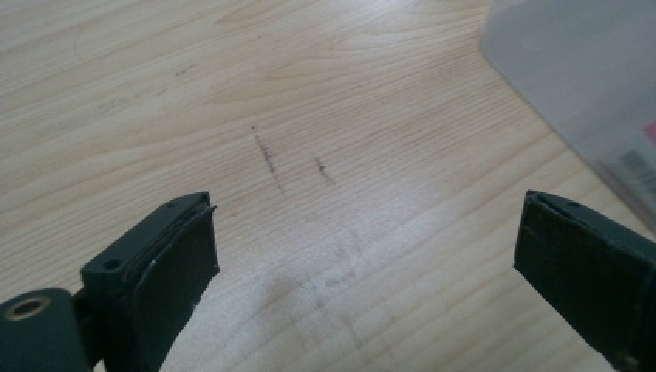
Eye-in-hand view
The depth of point x=410, y=222 is 148 mm.
For point x=234, y=200 versus point x=189, y=76, the deeper object is point x=189, y=76.
Point x=567, y=47 is at a depth of 176 mm.
When point x=653, y=160 and point x=587, y=115 are compared by distance to the camera, the closer is point x=653, y=160.
The vector from point x=410, y=222 to point x=567, y=47 has a length of 130 mm.
Point x=30, y=210 lies at roughly 156 mm from the camera.
